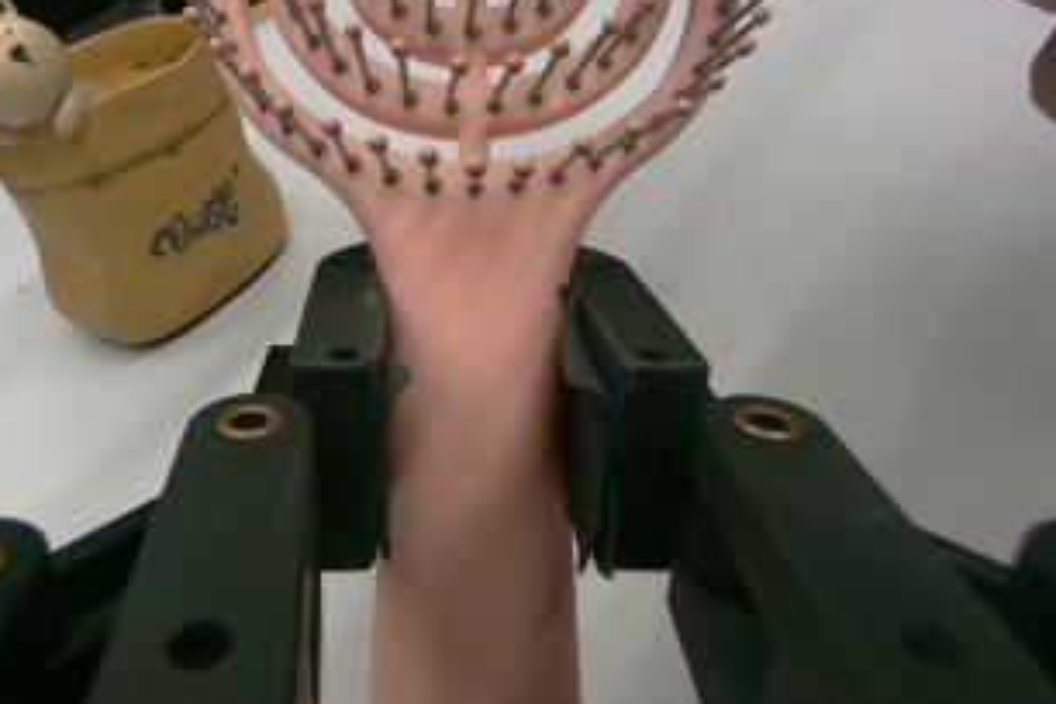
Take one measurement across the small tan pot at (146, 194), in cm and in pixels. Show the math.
Real size ~ 9.9 cm
Edges: (70, 52), (199, 315)
Size in pixels = sqrt((199 - 70)**2 + (315 - 52)**2) = 293 px
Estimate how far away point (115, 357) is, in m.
0.248
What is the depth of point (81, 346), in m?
0.257
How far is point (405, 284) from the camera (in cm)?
9.9
